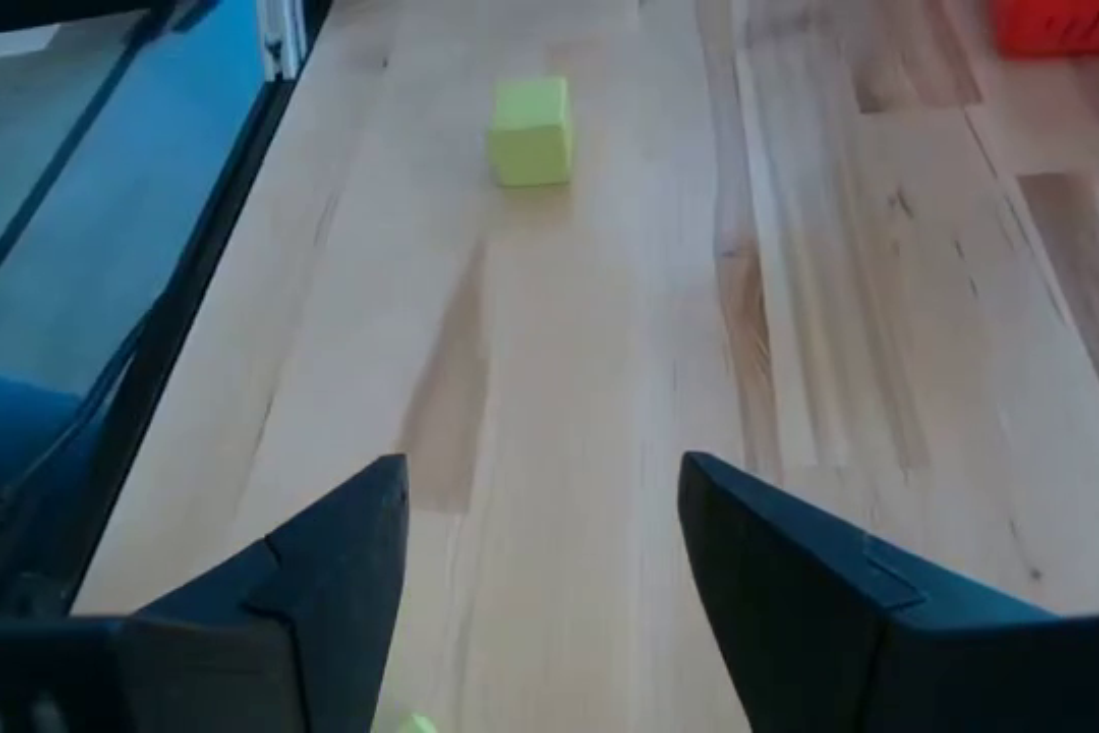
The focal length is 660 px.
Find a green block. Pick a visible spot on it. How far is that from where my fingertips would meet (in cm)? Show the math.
Where the fingertips would meet: at (553, 480), depth ≈ 10.9 cm
Green block: at (532, 127), depth ≈ 25.2 cm
Forward = object depth - fingertip depth = 25.2 - 10.9 = 14.3 cm
Right of the fingertips ≈ 0.6 cm
Down from the fingertips ≈ -11.1 cm
Total distance = √(forward² + right² + down²) = √(14.3² + 0.6² + (-11.1)²) = 18.1 cm
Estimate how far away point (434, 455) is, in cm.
22.1
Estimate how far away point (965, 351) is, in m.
0.201
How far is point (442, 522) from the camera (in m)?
0.207
